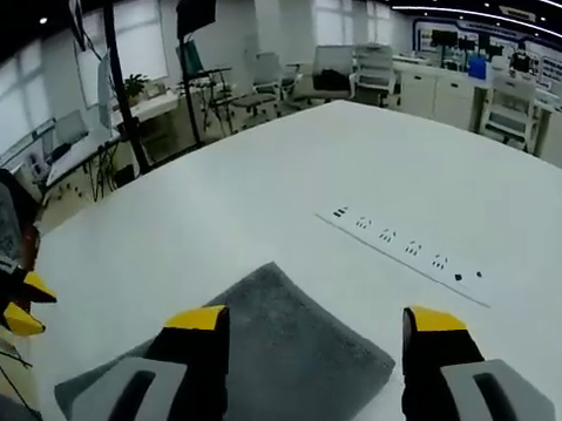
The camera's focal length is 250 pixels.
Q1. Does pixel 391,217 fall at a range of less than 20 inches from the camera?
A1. yep

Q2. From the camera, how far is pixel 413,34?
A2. 4961 millimetres

